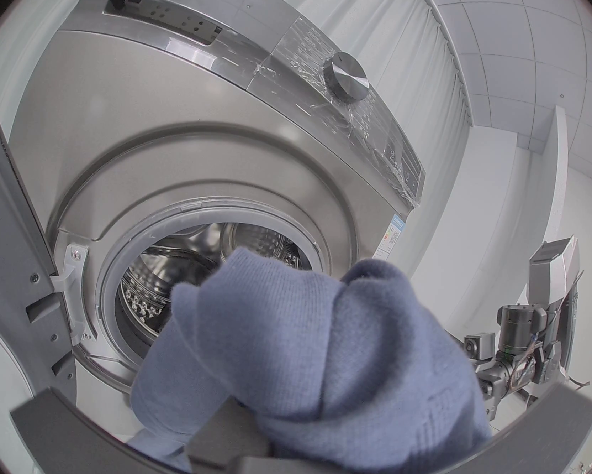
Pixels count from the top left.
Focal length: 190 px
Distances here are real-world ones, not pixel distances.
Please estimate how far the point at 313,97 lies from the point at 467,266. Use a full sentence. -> The distance separating the point at 313,97 and the point at 467,266 is roughly 258.5 cm.
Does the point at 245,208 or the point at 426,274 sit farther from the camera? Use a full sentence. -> Comparing the point at 426,274 and the point at 245,208, the more distant object is the point at 426,274.
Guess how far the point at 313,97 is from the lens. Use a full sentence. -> The point at 313,97 appears at a camera distance of 15.7 cm.
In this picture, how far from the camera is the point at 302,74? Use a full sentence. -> From the lens, the point at 302,74 is about 14.0 cm away.
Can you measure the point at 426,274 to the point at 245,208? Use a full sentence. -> The actual distance between the point at 426,274 and the point at 245,208 is close to 254.3 cm.
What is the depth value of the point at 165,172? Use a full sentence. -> From where the picture was taken, the point at 165,172 is about 13.6 cm away.
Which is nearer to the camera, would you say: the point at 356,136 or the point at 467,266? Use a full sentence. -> From the camera's viewpoint, the closer of the point at 356,136 and the point at 467,266 is the point at 356,136.
